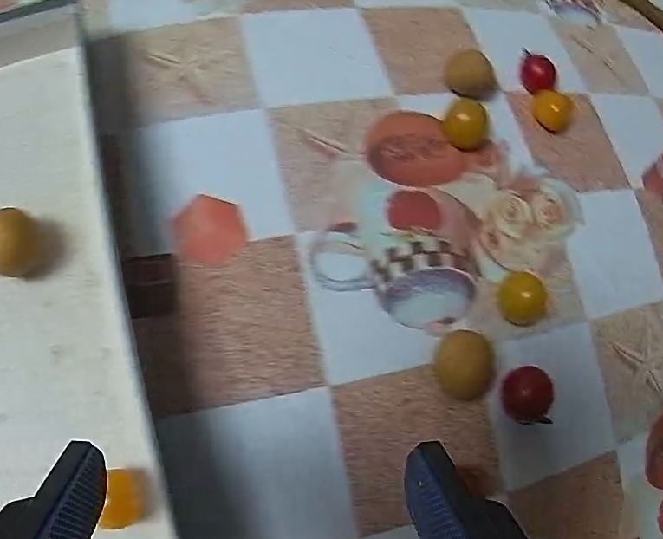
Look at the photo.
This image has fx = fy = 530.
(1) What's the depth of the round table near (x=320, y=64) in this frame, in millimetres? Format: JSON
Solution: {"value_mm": 254}
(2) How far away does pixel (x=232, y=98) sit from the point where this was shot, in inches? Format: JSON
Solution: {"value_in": 9.4}
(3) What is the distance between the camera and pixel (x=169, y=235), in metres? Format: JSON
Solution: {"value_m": 0.212}
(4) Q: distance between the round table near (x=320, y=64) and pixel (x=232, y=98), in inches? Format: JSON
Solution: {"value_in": 1.9}
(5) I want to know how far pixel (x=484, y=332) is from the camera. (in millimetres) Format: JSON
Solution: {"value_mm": 225}
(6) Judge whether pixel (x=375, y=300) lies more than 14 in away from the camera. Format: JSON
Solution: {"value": false}
